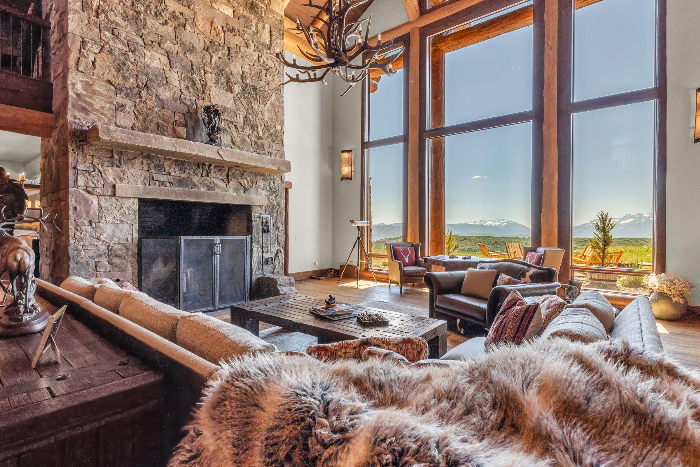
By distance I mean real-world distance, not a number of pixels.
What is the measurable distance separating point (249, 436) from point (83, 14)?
4471mm

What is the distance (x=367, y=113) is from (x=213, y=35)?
13.3 feet

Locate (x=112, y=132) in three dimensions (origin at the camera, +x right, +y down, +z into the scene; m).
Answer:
(-2.37, -1.01, 3.30)

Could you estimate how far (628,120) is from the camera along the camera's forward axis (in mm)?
5368

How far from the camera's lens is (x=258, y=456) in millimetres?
656

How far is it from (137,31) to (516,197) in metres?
6.31

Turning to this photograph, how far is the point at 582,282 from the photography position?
5.56 meters

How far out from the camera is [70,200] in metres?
3.25

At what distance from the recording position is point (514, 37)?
253 inches

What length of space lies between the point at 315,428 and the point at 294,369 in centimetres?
16

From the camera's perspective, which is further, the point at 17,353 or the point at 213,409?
the point at 17,353

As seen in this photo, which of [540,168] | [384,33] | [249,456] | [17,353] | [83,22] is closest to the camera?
[249,456]

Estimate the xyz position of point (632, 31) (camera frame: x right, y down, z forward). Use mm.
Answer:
(4255, -3060, 5405)

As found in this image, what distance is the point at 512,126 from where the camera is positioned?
21.0ft

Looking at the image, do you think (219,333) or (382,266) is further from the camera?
(382,266)

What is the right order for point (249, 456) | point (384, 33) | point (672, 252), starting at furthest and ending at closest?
point (384, 33), point (672, 252), point (249, 456)

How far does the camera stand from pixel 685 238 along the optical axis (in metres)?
4.79

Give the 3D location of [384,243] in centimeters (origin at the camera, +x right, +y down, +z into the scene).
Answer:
(77, 23, 792)

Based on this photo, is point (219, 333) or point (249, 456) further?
point (219, 333)

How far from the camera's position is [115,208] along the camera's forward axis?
359cm

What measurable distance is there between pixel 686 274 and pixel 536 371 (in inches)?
224

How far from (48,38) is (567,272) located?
7610 mm

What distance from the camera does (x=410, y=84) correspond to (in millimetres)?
7135
